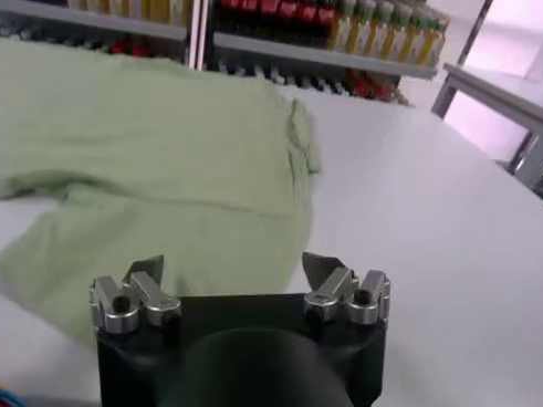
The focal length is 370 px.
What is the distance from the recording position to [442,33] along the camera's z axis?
4.667ft

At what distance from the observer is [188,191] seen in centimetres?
33.9

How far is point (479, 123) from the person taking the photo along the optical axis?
2.34 metres

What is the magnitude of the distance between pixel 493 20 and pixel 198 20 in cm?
162.8

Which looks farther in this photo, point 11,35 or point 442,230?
point 11,35

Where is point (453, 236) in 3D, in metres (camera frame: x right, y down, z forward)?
(0.177, 0.032, 0.371)

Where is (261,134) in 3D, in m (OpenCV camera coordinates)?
(-0.014, -0.089, 0.479)

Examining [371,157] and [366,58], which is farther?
[366,58]

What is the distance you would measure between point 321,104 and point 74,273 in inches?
19.24

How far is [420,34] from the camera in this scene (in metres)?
1.41

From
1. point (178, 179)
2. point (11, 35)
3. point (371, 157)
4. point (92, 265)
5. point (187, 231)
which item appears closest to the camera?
point (92, 265)

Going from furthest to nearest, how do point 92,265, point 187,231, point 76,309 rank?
1. point 187,231
2. point 92,265
3. point 76,309

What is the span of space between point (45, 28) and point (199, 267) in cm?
167.8

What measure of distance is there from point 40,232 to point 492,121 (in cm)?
263.7

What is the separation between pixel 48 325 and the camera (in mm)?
202

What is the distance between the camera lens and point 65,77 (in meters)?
0.50

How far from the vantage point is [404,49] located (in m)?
1.44

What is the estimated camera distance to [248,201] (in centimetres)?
34.5

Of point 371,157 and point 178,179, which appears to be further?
point 371,157

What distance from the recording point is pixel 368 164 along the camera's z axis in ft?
1.54

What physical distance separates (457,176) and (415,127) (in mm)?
157

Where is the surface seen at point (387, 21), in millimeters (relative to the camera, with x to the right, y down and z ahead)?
(421, -666, 1382)

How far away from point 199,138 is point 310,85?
47.71 inches
